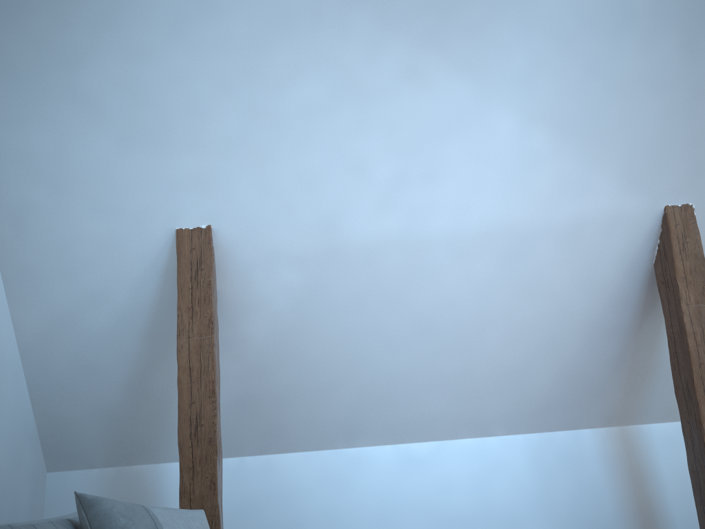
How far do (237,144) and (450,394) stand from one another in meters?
1.60

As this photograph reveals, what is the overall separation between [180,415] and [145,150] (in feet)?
3.57

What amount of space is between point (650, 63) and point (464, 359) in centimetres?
156

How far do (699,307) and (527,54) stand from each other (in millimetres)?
1372

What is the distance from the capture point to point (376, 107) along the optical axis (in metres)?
2.54

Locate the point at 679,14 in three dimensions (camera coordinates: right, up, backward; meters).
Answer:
(1.36, 1.04, -2.54)

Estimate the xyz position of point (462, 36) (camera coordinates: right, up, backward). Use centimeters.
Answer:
(45, 92, -248)

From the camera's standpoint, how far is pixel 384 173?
2639mm

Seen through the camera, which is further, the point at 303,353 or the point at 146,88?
the point at 303,353

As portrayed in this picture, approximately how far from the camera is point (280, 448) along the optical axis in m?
3.07

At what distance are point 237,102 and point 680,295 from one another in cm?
212

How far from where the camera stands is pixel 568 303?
9.71 feet

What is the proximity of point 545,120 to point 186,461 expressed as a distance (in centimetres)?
207

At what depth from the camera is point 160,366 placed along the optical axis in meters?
2.84

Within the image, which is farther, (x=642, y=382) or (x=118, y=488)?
(x=642, y=382)

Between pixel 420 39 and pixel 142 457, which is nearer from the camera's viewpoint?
pixel 420 39

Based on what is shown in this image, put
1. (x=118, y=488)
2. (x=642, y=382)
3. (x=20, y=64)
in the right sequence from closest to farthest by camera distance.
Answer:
1. (x=20, y=64)
2. (x=118, y=488)
3. (x=642, y=382)

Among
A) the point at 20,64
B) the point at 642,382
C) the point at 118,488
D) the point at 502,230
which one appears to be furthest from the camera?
the point at 642,382

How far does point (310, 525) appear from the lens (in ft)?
9.77

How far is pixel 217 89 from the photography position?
8.03 ft

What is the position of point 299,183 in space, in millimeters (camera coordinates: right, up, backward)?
(-226, 347, -2616)

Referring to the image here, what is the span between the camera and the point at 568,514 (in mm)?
3082

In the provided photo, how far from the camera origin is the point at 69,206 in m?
2.55
